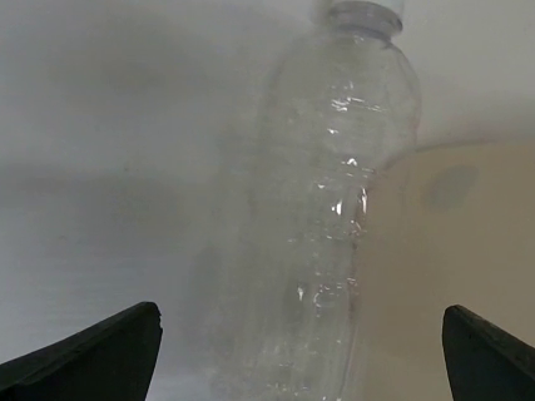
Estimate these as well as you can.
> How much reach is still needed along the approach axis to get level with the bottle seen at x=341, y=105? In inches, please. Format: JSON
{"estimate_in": 5.5}
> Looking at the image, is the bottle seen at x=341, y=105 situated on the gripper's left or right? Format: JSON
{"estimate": "right"}
